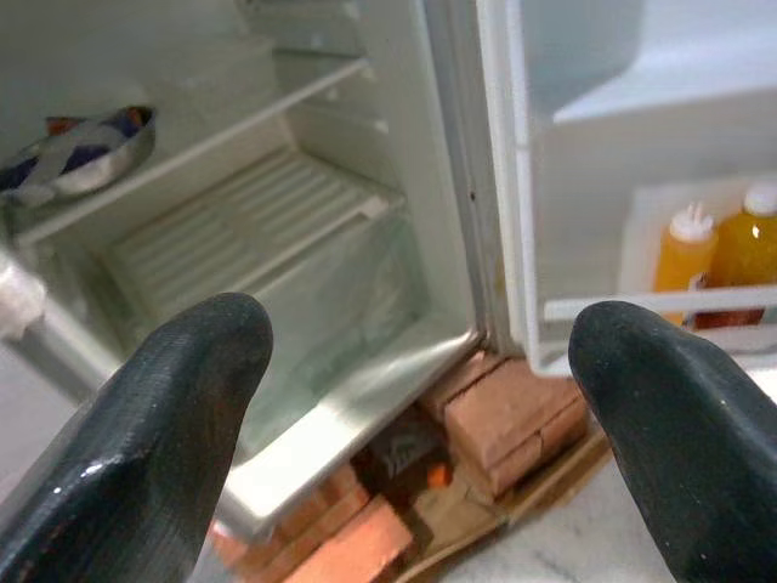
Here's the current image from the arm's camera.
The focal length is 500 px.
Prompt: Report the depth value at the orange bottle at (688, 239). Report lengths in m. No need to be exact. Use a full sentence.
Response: Measured from the camera, the orange bottle at (688, 239) is 0.51 meters away.

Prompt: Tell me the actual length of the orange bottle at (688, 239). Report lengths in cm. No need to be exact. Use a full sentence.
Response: Based on the photo, the length of the orange bottle at (688, 239) is estimated at 9 centimeters.

